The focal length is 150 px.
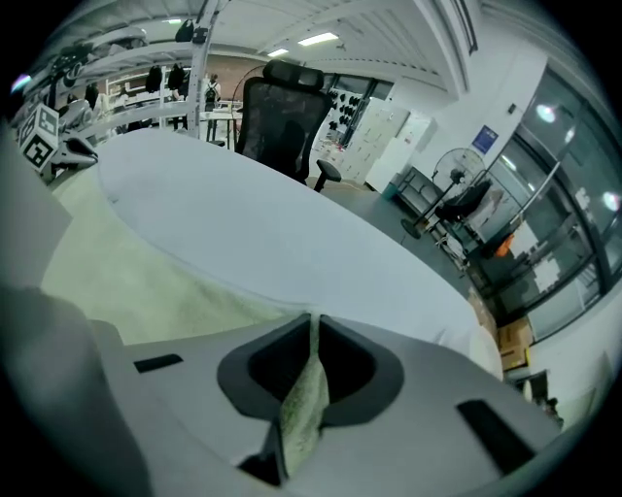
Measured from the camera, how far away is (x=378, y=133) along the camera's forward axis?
211.9 cm

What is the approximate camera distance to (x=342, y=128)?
3.299 m

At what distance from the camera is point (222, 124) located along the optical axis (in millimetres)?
2393

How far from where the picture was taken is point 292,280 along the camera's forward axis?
12.5 centimetres

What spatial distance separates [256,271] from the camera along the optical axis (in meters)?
0.119

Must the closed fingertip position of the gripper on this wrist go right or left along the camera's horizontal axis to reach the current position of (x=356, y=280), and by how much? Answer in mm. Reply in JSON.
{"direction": "right", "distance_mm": 52}

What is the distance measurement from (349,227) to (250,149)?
0.872 meters

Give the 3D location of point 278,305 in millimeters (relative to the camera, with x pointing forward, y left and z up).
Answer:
(108, 28, -47)

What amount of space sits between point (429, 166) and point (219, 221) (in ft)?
9.803

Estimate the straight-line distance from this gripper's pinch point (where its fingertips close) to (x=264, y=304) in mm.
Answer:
32

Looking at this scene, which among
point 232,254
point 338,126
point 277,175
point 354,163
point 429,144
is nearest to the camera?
point 232,254

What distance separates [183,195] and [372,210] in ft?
7.040

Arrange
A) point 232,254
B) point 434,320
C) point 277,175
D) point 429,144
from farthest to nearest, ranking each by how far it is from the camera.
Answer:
point 429,144 → point 277,175 → point 434,320 → point 232,254

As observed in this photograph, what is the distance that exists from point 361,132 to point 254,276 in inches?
130.61

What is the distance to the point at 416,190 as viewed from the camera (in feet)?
7.128

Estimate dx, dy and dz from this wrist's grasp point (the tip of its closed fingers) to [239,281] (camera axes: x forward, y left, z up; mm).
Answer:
(3, 53, 25)

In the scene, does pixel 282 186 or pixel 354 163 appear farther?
pixel 354 163

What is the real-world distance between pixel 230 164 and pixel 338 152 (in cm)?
344.6

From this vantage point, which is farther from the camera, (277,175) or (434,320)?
(277,175)

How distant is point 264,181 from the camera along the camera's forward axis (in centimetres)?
20.9

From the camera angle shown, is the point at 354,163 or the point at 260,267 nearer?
the point at 260,267

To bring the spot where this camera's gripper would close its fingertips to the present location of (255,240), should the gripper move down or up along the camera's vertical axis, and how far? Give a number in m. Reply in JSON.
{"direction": "up", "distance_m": 0.059}

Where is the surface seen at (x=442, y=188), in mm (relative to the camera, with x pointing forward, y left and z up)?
(1799, -2068, 918)

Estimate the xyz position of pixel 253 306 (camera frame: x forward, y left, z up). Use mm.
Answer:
(108, 49, -49)

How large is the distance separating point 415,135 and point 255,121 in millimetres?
2487

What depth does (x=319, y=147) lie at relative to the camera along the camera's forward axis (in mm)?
3207

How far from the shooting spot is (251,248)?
131 millimetres
